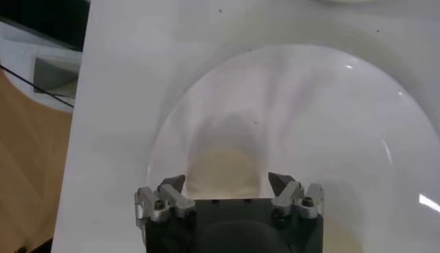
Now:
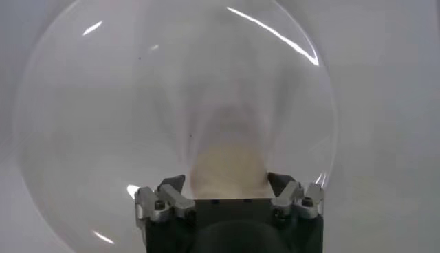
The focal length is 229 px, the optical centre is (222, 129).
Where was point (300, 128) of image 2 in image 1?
[397, 219]
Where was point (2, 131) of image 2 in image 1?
[127, 169]
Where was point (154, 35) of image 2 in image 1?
[271, 104]
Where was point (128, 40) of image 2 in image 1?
[247, 106]
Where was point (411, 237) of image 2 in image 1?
out of view
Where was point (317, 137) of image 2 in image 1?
[414, 231]
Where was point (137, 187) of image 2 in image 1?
hidden
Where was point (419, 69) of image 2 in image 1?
out of view
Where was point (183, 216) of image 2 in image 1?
on the gripper
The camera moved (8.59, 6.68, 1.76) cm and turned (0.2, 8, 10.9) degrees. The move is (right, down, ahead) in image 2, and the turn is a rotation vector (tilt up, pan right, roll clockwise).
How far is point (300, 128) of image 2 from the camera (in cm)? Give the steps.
Match in image 1: (397, 219)
Lens distortion: small
Without the rotation = (397, 219) rotated by (-0.2, -8, -10.9) degrees = (363, 183)
Disparity in x = 363 - 300 = 63 px
Pixels from centre = 363 - 222 = 141 px
Depth = (focal length * move right - pixels from centre * move ahead) / disparity = (229 * 8.59 - 141 * 1.76) / 63 = (1967.11 - 248.16) / 63 = 1718.95 / 63 = 27.3 cm
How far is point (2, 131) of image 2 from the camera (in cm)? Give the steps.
Match in image 1: (127, 169)
Lens distortion: small
Without the rotation = (127, 169) rotated by (-0.2, -8, -10.9) degrees = (97, 194)
Disparity in x = 97 - 2 = 95 px
Pixels from centre = 97 - 222 = -125 px
Depth = (focal length * move right - pixels from centre * move ahead) / disparity = (229 * 8.59 - (-125) * 1.76) / 95 = (1967.11 - (-220)) / 95 = 2187.11 / 95 = 23.0 cm
